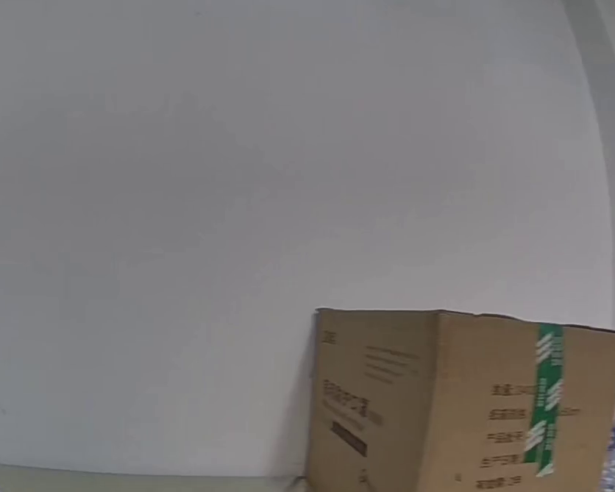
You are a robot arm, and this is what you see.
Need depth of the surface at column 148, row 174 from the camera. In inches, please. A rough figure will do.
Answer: About 45 inches from the camera.
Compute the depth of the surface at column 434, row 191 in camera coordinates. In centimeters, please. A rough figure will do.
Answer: Approximately 138 centimeters.
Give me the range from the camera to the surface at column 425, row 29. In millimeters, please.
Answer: Estimated at 1498 millimeters.
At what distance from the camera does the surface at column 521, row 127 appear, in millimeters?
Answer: The surface at column 521, row 127 sits about 1553 millimeters away.
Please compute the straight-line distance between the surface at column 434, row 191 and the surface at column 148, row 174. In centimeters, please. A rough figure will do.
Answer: It's about 90 centimeters.
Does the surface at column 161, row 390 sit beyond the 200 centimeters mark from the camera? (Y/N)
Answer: N
